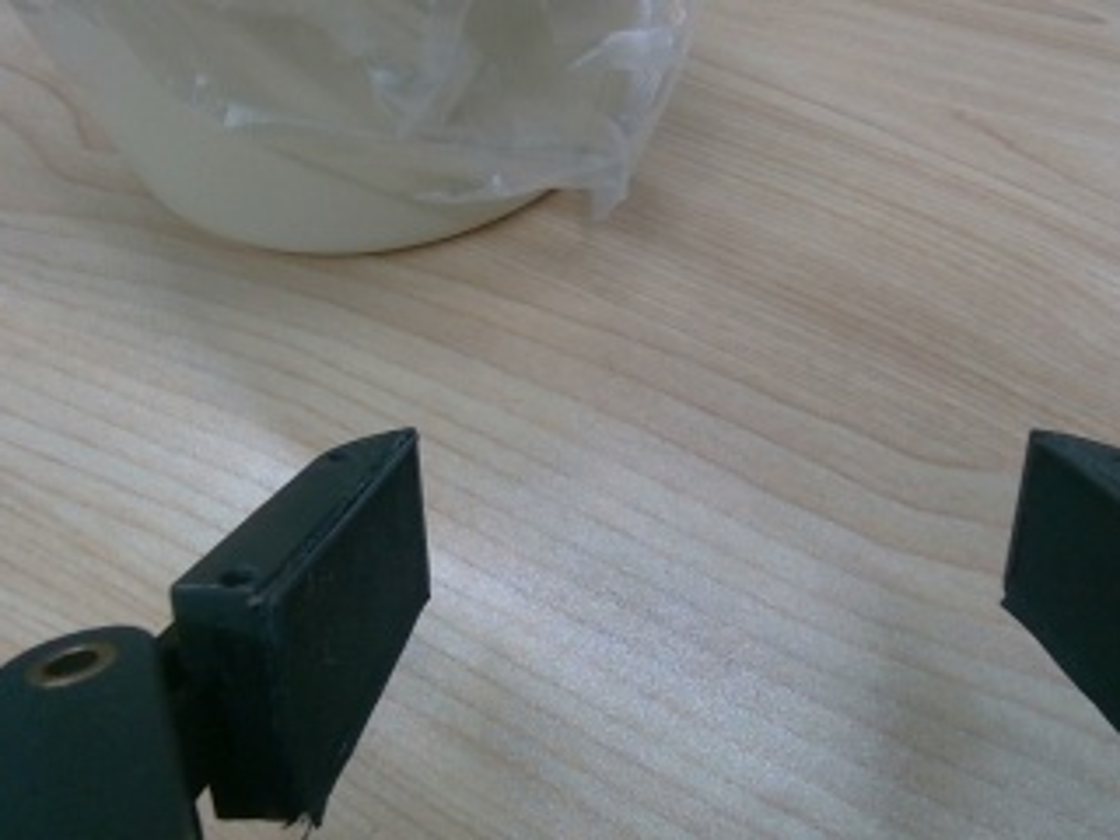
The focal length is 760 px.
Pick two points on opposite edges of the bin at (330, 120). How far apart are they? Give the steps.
Actual size ≈ 10.8 cm
Edges: (106, 127), (652, 127)
Size in pixels = 652 - 106 = 546 px
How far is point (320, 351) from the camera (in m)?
0.15
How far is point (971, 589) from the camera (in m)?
0.13
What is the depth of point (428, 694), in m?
0.12
